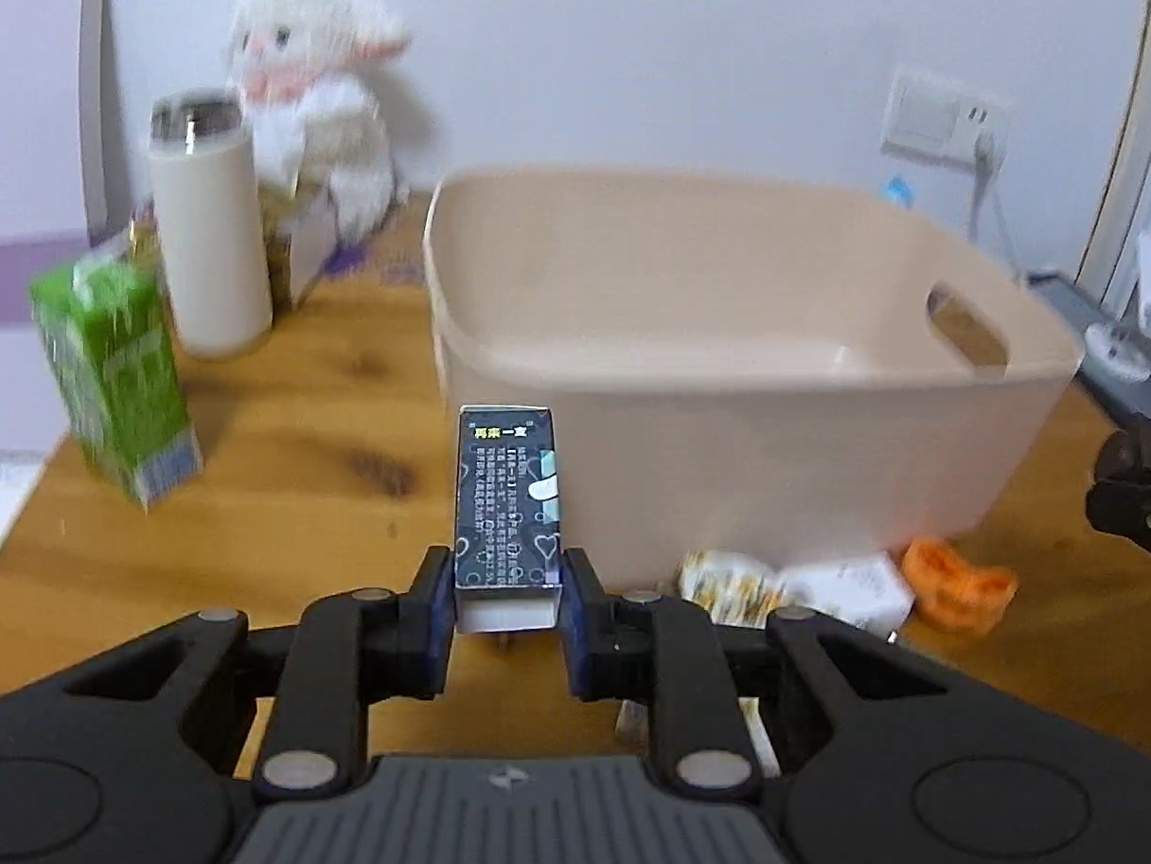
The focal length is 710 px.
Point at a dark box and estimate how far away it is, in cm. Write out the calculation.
Position in the image: (504, 488)
Opposite edges: (456, 519), (558, 519)
Apparent size = 558 - 456 = 102 px
True size ~ 2.2 cm
Depth = focal length * true size / apparent size = 710 * 2.2 / 102 = 15.3 cm
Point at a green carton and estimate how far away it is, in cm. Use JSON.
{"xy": [99, 313], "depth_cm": 25.1}
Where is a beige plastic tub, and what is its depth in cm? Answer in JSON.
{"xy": [830, 403], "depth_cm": 21.6}
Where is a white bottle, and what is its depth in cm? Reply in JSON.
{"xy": [200, 141], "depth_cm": 34.4}
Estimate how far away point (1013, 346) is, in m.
0.298
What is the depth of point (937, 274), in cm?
36.1
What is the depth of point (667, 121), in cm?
63.4
